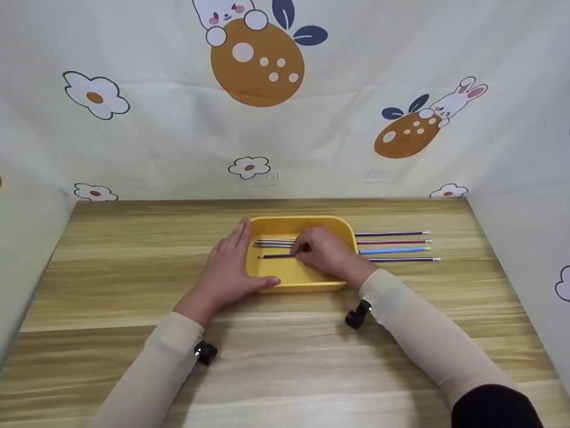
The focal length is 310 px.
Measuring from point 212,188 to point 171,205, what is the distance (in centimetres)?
11.8

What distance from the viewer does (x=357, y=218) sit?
76.4 cm

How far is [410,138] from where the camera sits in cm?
61.0

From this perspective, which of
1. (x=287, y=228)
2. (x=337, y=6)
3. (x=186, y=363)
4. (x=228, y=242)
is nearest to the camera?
(x=337, y=6)

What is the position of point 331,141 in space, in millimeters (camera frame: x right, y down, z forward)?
(91, -144, 611)

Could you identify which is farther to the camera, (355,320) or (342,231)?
(342,231)

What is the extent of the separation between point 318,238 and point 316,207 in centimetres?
18.4

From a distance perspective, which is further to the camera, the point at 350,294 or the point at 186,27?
the point at 350,294

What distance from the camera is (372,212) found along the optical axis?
0.783 metres

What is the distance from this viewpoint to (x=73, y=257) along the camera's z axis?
0.683 metres

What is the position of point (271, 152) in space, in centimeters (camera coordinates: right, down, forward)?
(-2.6, -12.2, 62.5)

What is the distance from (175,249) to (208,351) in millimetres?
248

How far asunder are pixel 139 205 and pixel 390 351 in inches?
25.32

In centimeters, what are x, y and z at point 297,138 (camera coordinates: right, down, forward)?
(2.4, -14.3, 59.0)

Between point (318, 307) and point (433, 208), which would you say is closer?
point (318, 307)

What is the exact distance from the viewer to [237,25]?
0.388 meters

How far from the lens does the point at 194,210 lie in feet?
2.471

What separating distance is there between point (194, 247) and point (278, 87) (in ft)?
1.326

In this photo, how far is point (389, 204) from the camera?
2.642 ft

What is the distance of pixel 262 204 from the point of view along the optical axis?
77.6 centimetres

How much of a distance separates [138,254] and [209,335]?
246 millimetres

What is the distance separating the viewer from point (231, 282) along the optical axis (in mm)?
556

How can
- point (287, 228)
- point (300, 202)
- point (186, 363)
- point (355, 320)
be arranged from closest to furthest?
point (186, 363) → point (355, 320) → point (287, 228) → point (300, 202)
